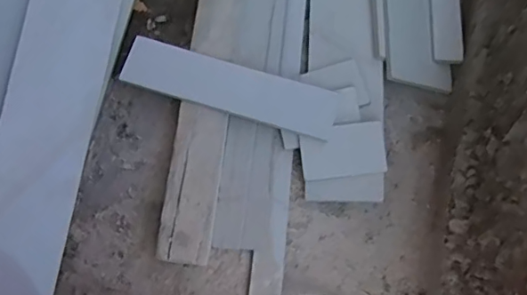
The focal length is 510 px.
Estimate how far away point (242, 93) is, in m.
0.586
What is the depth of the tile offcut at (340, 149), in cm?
58.0
